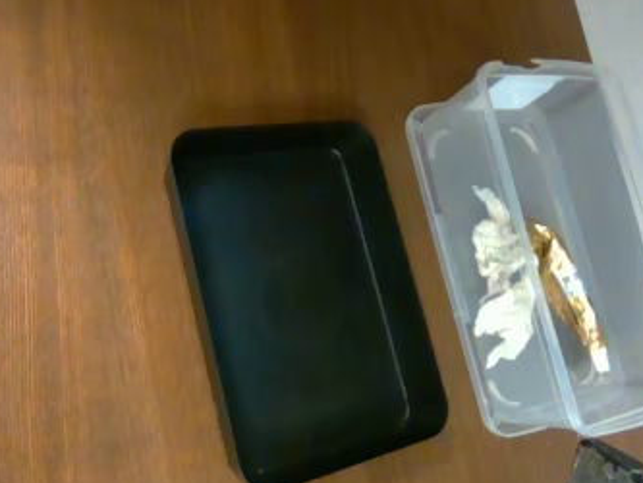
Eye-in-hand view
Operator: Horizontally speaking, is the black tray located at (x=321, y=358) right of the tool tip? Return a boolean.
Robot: true
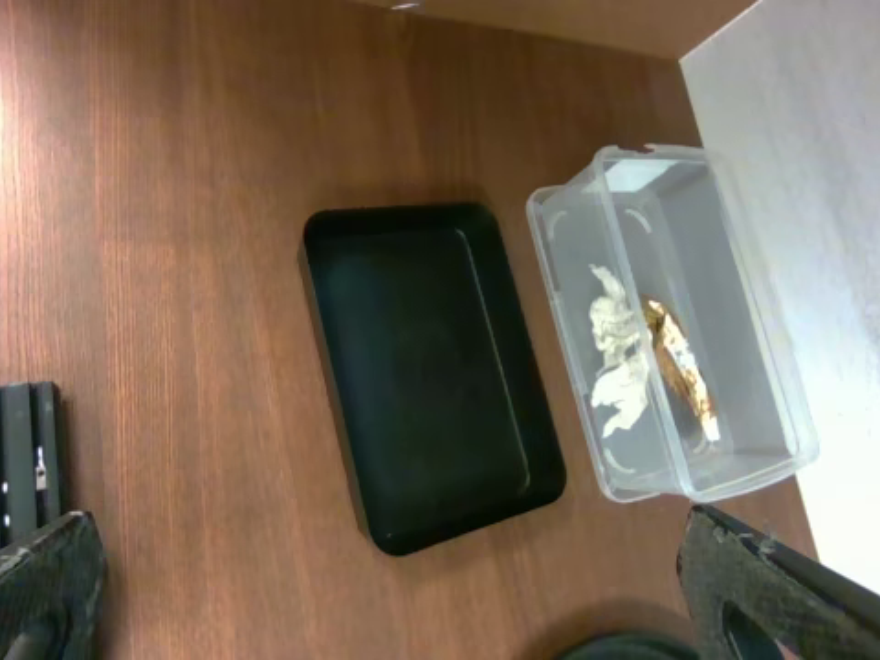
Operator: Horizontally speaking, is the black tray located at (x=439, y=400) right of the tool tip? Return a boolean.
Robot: true
